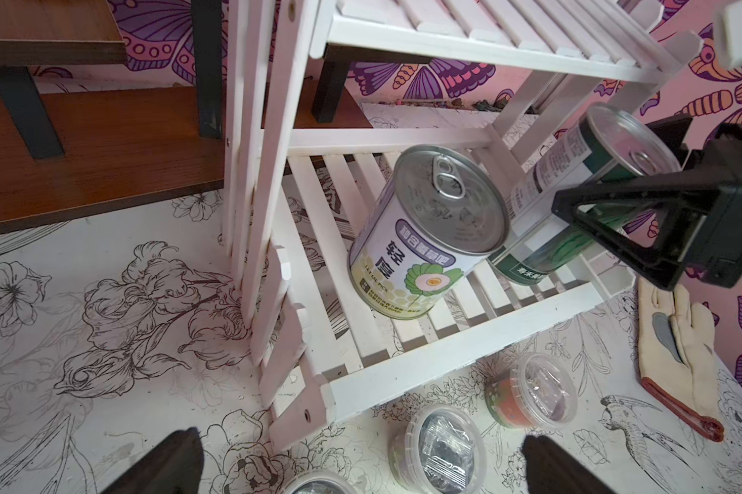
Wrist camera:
How much should the hand move up or down, in its own frame, to line up with the tall green watermelon-printed metal can located at x=591, y=167? Use cm. Reply in plain English.
Answer:
Jog 4.0cm up.
Looking at this photo, what's the depth of the tall green watermelon-printed metal can located at x=591, y=167? Use cm. Reply in plain English.
Answer:
Its depth is about 21.4cm.
The tall green watermelon-printed metal can located at x=591, y=167 sits on which side of the fingers, left or right? Reply in plain English.
Answer:
Going by the photo, right.
